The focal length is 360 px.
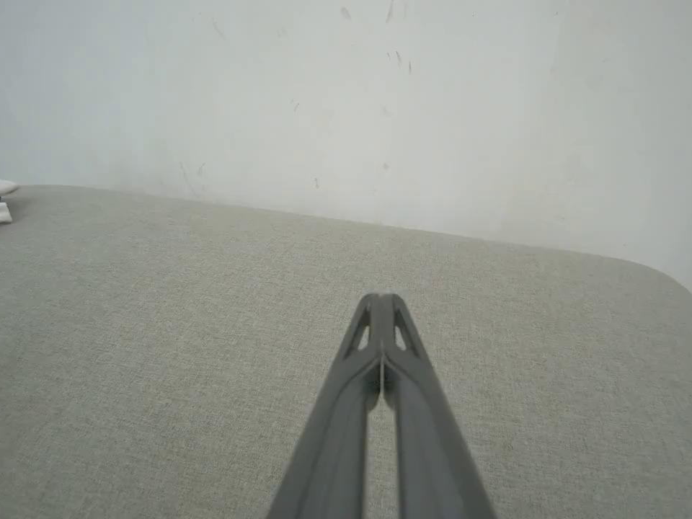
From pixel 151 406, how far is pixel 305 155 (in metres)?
0.488

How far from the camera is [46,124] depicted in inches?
30.03

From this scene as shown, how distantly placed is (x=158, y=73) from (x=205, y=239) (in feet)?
1.246

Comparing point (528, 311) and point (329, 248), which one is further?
point (329, 248)

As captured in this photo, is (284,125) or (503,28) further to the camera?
(284,125)

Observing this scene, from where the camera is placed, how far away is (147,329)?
0.310 m

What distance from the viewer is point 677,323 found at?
1.087 feet

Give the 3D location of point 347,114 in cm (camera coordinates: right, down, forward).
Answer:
(0.5, -23.3, 59.1)

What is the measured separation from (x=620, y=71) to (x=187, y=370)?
2.062 feet

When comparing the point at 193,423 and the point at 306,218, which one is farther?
the point at 306,218

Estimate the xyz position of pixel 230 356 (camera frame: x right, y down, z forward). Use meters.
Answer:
(-0.090, 0.077, 0.285)

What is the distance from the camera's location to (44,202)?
0.555 m

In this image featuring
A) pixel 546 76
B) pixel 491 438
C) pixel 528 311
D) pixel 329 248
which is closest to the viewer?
pixel 491 438

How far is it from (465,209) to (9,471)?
0.613 meters

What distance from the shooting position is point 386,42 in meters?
0.526

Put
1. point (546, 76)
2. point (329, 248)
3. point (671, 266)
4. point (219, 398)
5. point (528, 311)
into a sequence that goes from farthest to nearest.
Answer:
1. point (671, 266)
2. point (546, 76)
3. point (329, 248)
4. point (528, 311)
5. point (219, 398)

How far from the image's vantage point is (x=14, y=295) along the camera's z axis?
0.353 metres

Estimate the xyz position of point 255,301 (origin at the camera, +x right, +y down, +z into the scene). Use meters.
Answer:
(-0.084, 0.040, 0.341)

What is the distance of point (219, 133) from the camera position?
0.671 m

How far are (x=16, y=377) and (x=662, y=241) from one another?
83.3 cm

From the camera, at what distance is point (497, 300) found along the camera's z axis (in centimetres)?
34.6

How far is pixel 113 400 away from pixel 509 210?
0.585 m

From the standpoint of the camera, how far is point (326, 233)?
1.557ft
